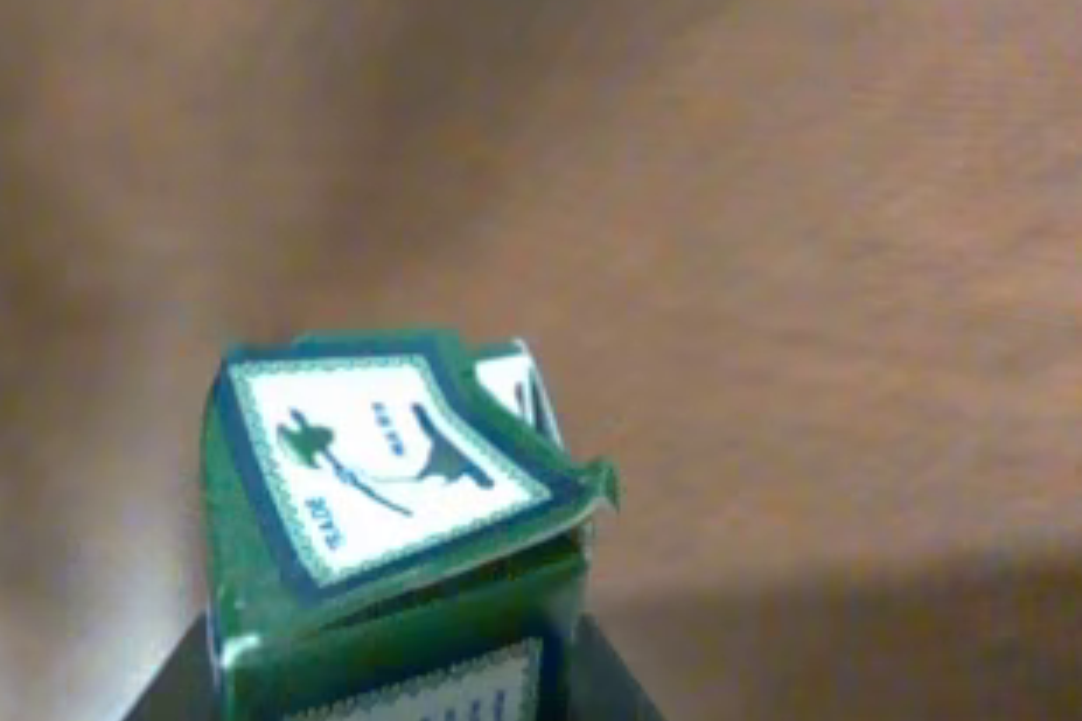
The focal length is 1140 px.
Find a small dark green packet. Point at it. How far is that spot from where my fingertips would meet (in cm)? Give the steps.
Where the fingertips would meet: at (390, 672), depth ≈ 9.5 cm
Small dark green packet: at (407, 502), depth ≈ 7.4 cm
Ahead = object depth - fingertip depth = 7.4 - 9.5 = -2.1 cm
Right of the fingertips ≈ 0.1 cm
Down from the fingertips ≈ -1.9 cm
Straight-line distance = √(ahead² + right² + down²) = √((-2.1)² + 0.1² + (-1.9)²) = 2.8 cm
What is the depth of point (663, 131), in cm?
25.1
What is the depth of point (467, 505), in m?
0.074
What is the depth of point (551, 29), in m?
0.267
